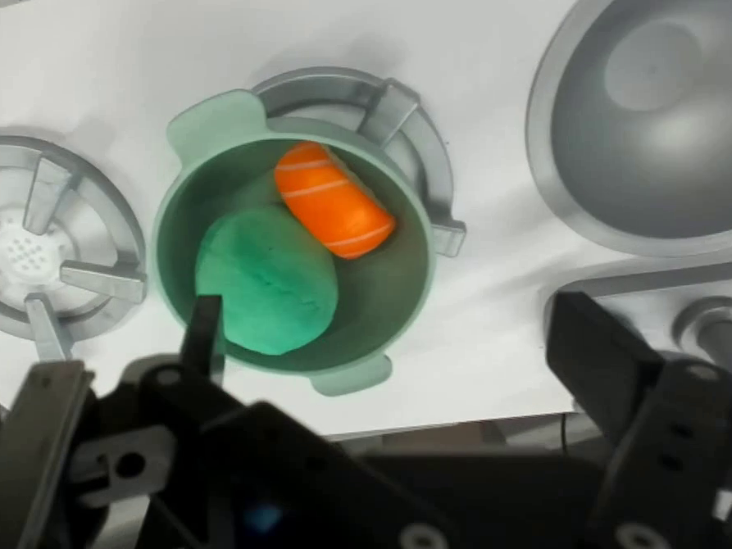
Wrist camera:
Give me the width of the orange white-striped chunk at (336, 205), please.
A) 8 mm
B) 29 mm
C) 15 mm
B) 29 mm
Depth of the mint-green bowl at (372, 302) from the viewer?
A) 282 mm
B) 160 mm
A) 282 mm
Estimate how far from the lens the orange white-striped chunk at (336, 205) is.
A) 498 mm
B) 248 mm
B) 248 mm
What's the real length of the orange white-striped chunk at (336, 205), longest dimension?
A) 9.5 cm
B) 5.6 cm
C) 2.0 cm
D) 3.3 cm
B) 5.6 cm
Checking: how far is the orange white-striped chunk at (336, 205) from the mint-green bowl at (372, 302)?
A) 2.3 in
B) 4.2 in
A) 2.3 in
